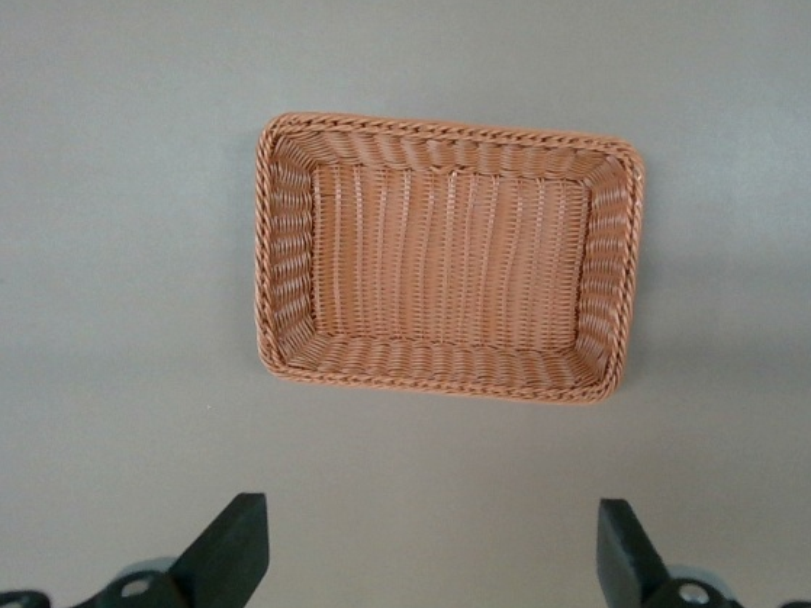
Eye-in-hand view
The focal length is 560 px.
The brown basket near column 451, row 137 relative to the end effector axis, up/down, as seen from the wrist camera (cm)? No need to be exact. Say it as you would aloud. Nineteen centimetres up
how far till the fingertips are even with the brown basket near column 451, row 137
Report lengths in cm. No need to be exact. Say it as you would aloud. Thirty-five centimetres
